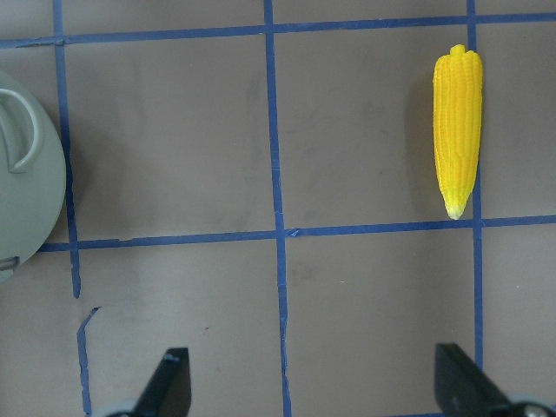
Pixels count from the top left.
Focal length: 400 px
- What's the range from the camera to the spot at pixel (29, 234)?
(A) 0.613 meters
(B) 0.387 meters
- (B) 0.387 meters
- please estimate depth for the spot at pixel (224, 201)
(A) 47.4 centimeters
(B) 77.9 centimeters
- (A) 47.4 centimeters
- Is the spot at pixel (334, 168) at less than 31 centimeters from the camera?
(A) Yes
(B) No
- (B) No
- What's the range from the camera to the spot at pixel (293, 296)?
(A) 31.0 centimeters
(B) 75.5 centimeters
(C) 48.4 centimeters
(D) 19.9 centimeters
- (C) 48.4 centimeters
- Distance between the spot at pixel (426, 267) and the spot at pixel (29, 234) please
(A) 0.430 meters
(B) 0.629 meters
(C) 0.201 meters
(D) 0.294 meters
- (A) 0.430 meters
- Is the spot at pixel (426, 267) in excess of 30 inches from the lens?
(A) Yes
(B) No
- (B) No
